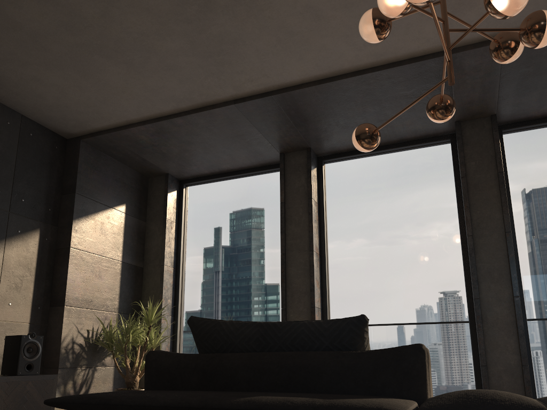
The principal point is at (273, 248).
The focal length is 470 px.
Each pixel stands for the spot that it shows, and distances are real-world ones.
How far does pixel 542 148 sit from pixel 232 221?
136 inches

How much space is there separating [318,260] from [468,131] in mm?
2019

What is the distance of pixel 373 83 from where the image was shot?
4.11m

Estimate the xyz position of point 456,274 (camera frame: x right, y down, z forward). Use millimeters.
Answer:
(1844, 266, 4741)

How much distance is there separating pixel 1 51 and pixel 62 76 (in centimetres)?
47

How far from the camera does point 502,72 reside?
13.0 ft

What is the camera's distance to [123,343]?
4.96 meters

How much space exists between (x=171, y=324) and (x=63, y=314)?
1.41 m

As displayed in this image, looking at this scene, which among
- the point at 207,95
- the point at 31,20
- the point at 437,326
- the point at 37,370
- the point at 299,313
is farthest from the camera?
the point at 299,313

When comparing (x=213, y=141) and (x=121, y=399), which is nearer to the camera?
(x=121, y=399)

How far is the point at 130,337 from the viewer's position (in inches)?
188

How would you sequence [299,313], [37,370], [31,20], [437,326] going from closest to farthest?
[31,20]
[37,370]
[437,326]
[299,313]

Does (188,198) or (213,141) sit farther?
(188,198)

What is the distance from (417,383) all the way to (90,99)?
4297mm

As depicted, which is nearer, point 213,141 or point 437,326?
point 437,326

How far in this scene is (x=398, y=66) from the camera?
3.89 meters

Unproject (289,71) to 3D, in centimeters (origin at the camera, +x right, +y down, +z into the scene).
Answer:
(14, -151, 402)

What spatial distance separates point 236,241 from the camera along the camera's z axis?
5794mm

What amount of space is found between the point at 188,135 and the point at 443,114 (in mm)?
2809

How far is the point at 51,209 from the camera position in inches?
193

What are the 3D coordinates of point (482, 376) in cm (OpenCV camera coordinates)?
(186, 114, 420)

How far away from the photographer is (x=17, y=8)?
129 inches

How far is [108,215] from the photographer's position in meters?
5.42
